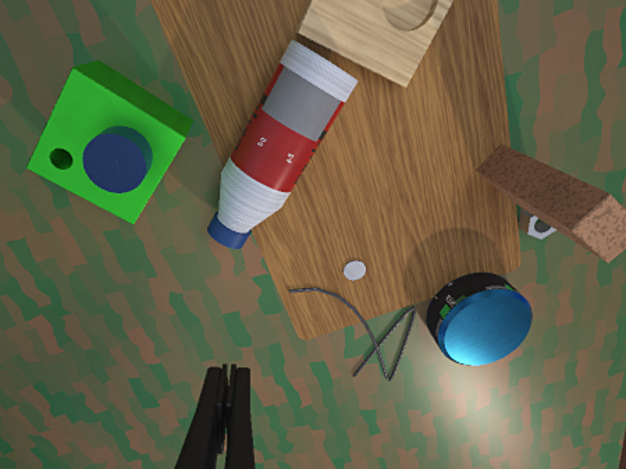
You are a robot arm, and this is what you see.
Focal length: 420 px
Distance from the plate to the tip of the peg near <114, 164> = 20 mm
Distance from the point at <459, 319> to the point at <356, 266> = 98 mm
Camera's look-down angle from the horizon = 62 deg
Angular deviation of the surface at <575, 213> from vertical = 1 deg
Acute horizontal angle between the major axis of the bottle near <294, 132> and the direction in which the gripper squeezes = 62 deg
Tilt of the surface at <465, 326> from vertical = 90 deg
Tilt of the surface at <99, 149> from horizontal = 0 deg
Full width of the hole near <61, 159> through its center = 13 mm
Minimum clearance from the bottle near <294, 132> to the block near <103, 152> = 32 mm
